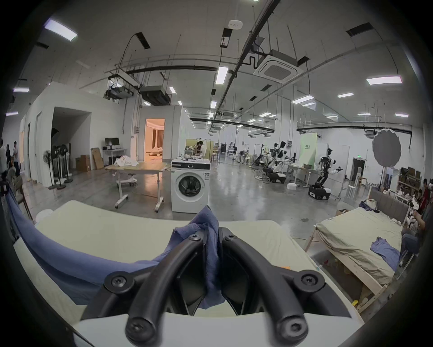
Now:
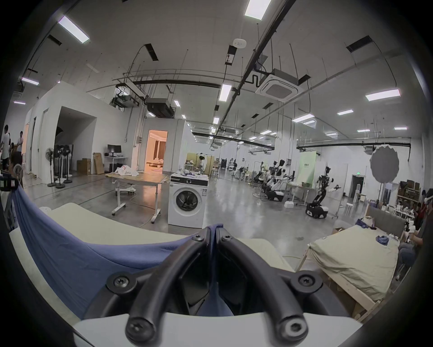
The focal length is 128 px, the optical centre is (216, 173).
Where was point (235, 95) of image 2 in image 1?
[232, 78]
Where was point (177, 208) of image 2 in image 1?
[180, 194]
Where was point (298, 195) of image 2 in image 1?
[299, 176]
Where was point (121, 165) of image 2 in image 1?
[120, 156]
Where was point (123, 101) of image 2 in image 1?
[117, 93]
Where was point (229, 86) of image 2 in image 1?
[226, 68]
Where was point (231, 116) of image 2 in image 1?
[229, 99]
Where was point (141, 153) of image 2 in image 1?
[140, 143]
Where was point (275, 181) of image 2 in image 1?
[277, 163]
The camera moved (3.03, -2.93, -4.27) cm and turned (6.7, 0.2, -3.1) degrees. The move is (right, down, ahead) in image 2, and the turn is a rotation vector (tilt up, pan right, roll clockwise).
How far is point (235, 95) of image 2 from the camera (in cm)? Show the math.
In image 1: (232, 78)
Lens distortion: too large to triangulate
Depth ≈ 409.3 cm
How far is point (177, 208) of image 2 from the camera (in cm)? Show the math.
In image 1: (180, 194)
Lens distortion: small
Corrected for the turn = (180, 194) rotated by (-6.7, -0.2, 3.1) degrees = (177, 208)
Shift in x = 177 - 177 = 0 px, too small to triangulate
Depth ≈ 194.3 cm
